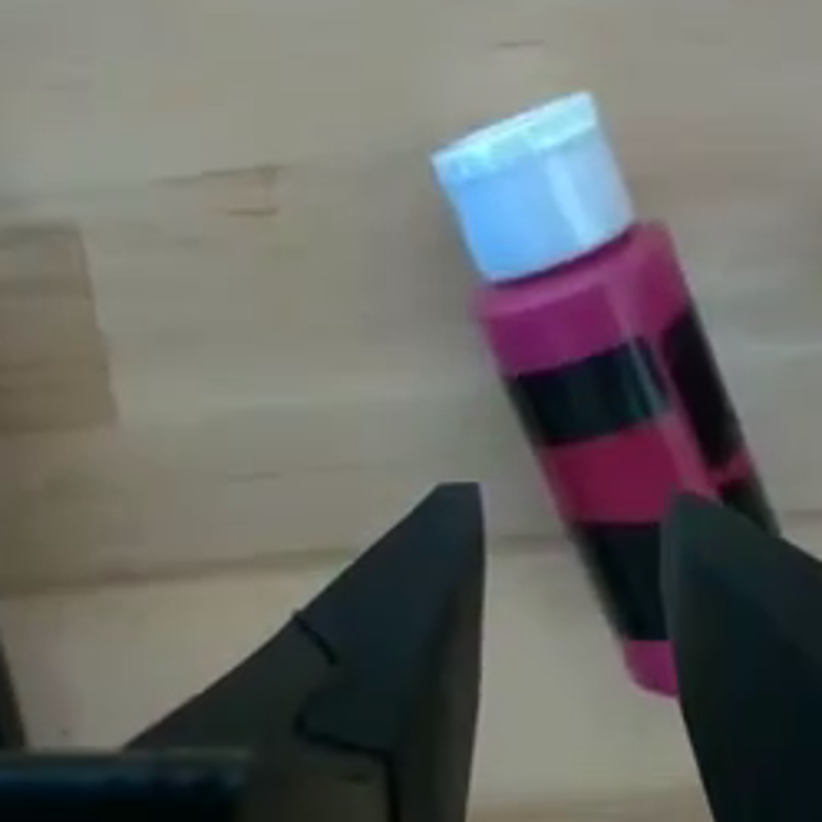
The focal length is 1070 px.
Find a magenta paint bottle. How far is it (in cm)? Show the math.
Location: (592, 331)
Edges: (527, 429), (710, 360)
Size in the image = √((710 − 527)² + (429 − 360)²) = 196 px
True size ≈ 3.1 cm
Distance from the camera = focal length × true size ÷ size in the image = 1070 × 3.1 ÷ 196 = 16.9 cm
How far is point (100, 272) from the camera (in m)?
0.20
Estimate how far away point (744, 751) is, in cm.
8.2
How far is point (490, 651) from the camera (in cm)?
21.4
